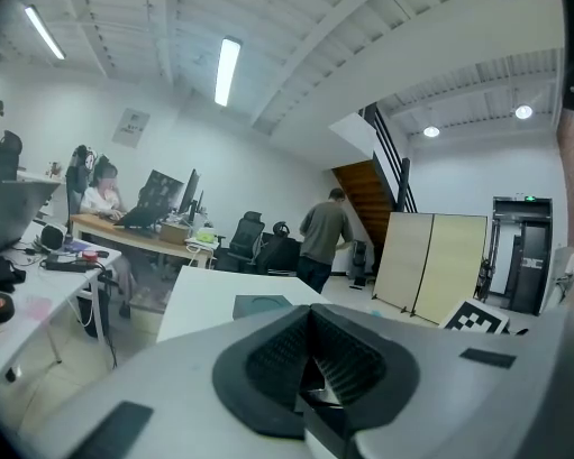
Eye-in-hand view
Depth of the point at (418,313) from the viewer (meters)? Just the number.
2.74
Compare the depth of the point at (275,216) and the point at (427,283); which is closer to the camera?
point at (427,283)
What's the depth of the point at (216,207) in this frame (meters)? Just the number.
3.61
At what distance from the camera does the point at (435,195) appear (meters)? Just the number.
5.53
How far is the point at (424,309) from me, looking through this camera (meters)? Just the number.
2.66
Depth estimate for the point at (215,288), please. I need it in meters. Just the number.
0.70
